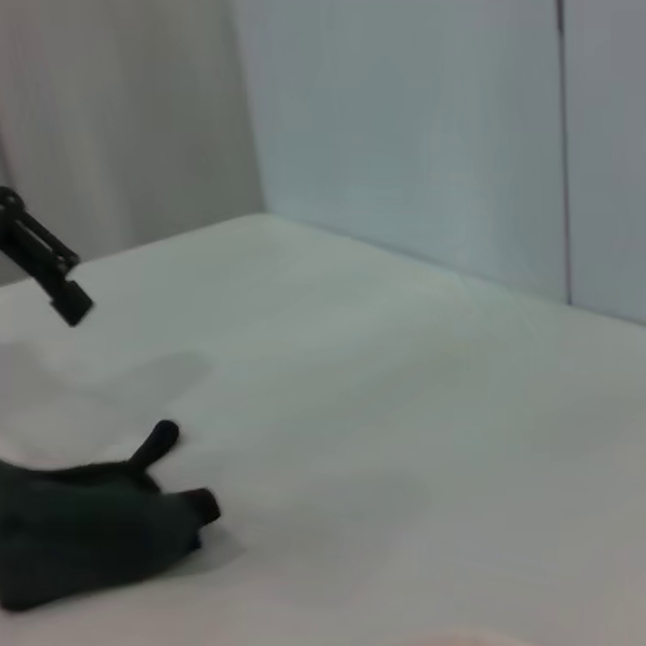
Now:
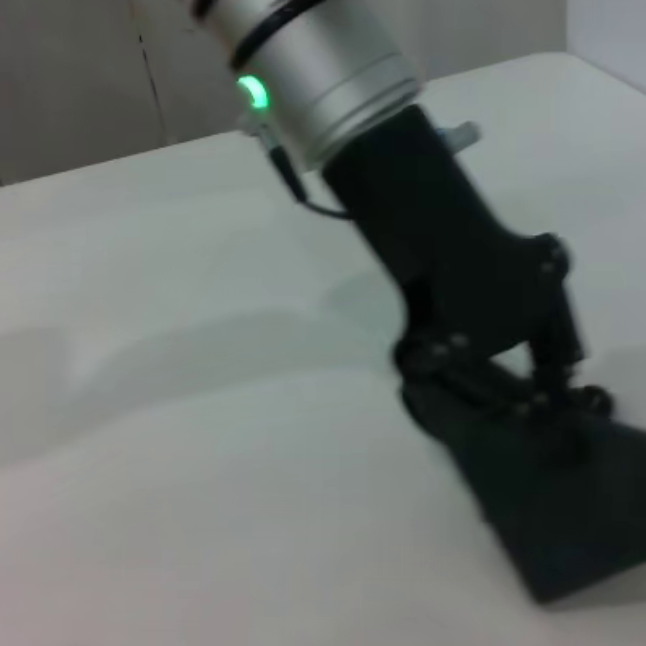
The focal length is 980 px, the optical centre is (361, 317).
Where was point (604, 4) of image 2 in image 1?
[293, 165]
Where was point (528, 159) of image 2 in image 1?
[246, 288]
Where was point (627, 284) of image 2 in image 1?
[344, 358]
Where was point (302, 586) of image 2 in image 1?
[64, 634]
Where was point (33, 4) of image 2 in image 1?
out of view
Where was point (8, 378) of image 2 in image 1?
out of view
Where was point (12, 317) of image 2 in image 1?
out of view
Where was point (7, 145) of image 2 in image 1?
out of view
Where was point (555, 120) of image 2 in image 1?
[267, 259]
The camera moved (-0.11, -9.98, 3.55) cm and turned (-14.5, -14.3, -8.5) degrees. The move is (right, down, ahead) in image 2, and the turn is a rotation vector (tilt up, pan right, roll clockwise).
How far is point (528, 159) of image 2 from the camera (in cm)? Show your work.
Same point in image 1: (246, 288)
Lens distortion: small
Without the rotation = (246, 288) rotated by (14.5, 14.3, 8.5) degrees = (518, 33)
Disparity in y = 33 - 159 = -126 px
Pixels from centre = 33 - 317 = -284 px
Depth = (focal length * move down - pixels from centre * move ahead) / disparity = (980 * (-9.98) - (-284) * 3.55) / (-126) = (-9780.4 - (-1008.2)) / (-126) = -8772.2 / (-126) = 69.6 cm
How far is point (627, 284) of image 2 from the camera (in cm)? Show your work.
Same point in image 1: (344, 358)
Lens distortion: small
Without the rotation = (344, 358) rotated by (14.5, 14.3, 8.5) degrees = (609, 120)
Disparity in y = 120 - 284 = -164 px
Pixels from centre = 120 - 317 = -197 px
Depth = (focal length * move down - pixels from centre * move ahead) / disparity = (980 * (-9.98) - (-197) * 3.55) / (-164) = (-9780.4 - (-699.35)) / (-164) = -9081.05 / (-164) = 55.4 cm
